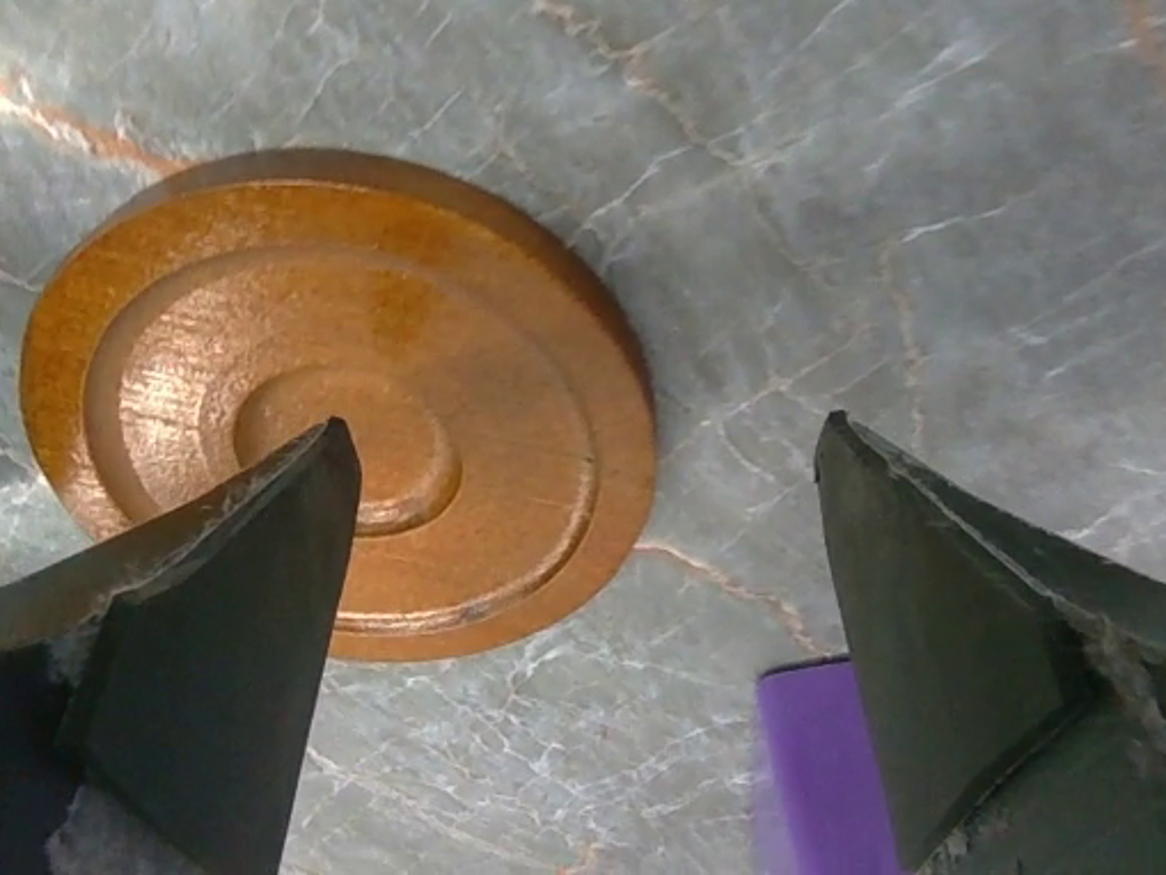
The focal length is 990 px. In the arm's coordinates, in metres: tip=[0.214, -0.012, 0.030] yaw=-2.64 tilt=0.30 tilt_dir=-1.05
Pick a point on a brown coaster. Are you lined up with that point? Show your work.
Brown coaster: at (305, 285)
Going straight down, the gripper lands at: (586, 370)
Gap right in the picture ≈ -0.045 m
Gap up in the picture ≈ 0.014 m
Picture right, in the arm's axes = (cos(yaw), sin(yaw)) = (cos(-2.64), sin(-2.64)) = (-0.877, -0.481)
Picture up, in the arm's axes = (-sin(yaw), cos(yaw)) = (0.481, -0.877)
Move = gap right · picture right + gap up · picture up = -0.045 · (-0.877, -0.481) + 0.014 · (0.481, -0.877) = (0.046, 0.009) m
New position = tip + move = (0.214, -0.012) + (0.046, 0.009) = (0.260, -0.003) m
Length of the move = √(0.046² + 0.009²) = 0.047 m
Lined up (within 0.02 m)? 0.047 ≥ 0.02, so no
